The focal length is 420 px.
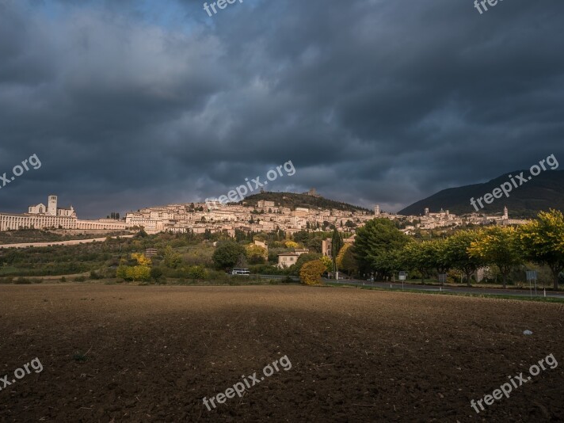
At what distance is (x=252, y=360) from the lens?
13.1 m

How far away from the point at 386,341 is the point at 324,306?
15421 millimetres

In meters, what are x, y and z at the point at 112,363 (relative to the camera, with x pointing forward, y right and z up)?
(12.56, -5.11, -4.56)

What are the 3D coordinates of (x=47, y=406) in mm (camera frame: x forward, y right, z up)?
(8718, -4926, -4097)

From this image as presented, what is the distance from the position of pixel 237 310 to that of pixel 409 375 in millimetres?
17880

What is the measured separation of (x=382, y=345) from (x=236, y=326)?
25.1ft

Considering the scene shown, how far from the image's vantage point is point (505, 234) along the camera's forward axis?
5212 centimetres

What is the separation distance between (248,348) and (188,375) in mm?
3727

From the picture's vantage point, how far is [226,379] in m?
10.9

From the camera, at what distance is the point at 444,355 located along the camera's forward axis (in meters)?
13.5

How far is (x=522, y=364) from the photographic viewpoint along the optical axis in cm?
1217

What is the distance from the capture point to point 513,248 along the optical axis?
4731 cm

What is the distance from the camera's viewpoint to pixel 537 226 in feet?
144

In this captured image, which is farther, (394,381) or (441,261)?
(441,261)

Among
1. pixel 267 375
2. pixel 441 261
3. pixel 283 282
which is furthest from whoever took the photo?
pixel 283 282

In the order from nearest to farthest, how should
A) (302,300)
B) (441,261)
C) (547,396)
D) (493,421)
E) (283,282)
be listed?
(493,421)
(547,396)
(302,300)
(441,261)
(283,282)

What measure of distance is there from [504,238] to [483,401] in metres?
48.2

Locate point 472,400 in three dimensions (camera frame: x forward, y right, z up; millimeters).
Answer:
(9063, 4011, -3988)

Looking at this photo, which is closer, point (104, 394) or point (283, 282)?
point (104, 394)

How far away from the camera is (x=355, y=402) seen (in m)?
8.94

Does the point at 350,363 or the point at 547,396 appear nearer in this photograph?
the point at 547,396

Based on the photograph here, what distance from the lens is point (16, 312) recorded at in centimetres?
2609

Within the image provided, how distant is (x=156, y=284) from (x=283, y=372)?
66.8 metres
